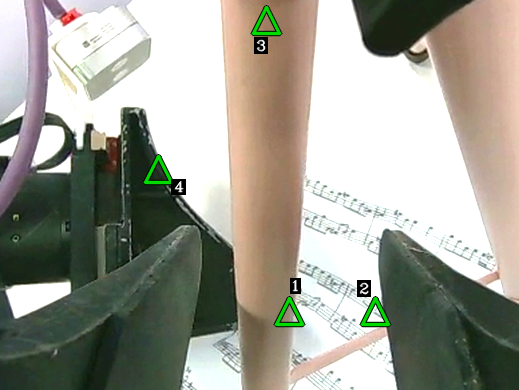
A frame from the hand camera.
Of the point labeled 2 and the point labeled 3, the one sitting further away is the point labeled 2.
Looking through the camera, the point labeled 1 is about 11.4 cm away.
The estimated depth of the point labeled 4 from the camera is 23.5 cm.
